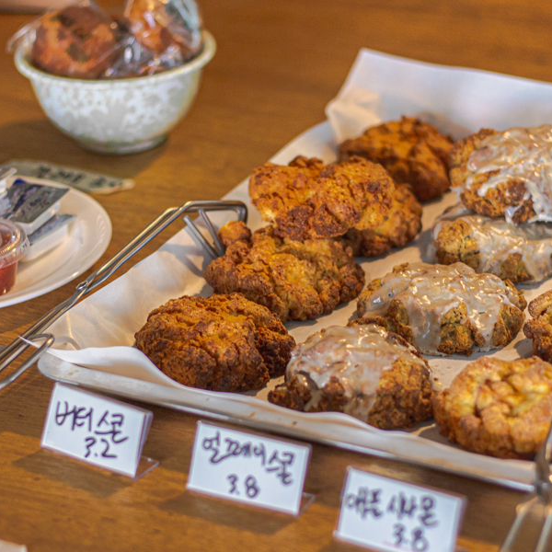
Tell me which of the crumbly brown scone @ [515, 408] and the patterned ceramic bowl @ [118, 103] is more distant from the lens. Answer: The patterned ceramic bowl
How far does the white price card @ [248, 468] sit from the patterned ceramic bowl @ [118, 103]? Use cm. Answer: 37.7 centimetres
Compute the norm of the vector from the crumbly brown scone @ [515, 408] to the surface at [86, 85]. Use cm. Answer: 41.8 centimetres
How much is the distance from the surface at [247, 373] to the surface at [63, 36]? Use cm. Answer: 33.1 centimetres
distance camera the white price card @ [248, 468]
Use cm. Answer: 55.8 centimetres
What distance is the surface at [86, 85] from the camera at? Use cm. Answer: 82.7 centimetres
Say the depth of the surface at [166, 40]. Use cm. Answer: 85.3 centimetres
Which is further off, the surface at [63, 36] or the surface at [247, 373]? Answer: The surface at [63, 36]
